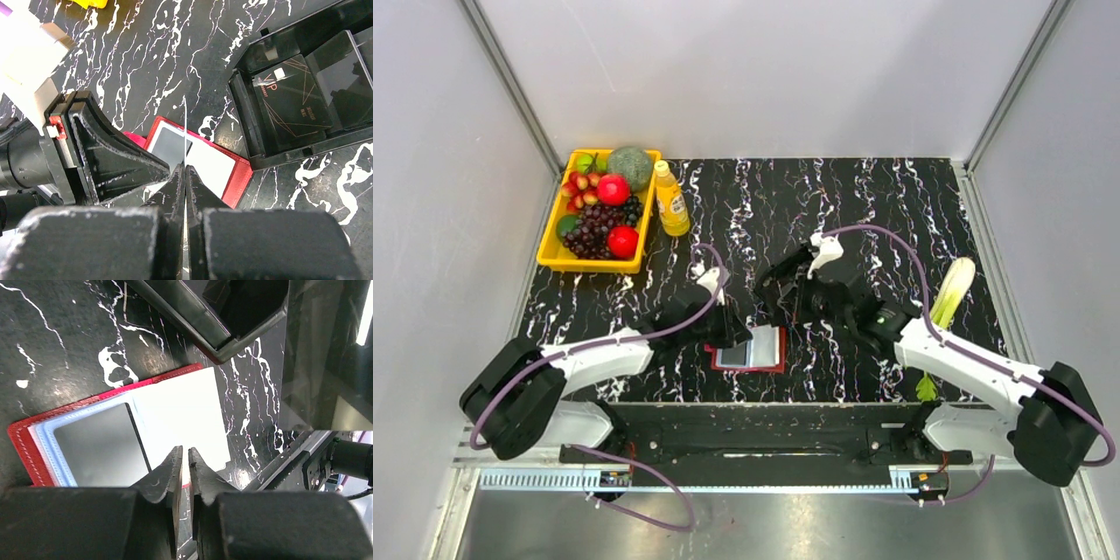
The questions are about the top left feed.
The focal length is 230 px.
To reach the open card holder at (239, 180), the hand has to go right.
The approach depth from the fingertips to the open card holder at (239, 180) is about 6.2 centimeters.
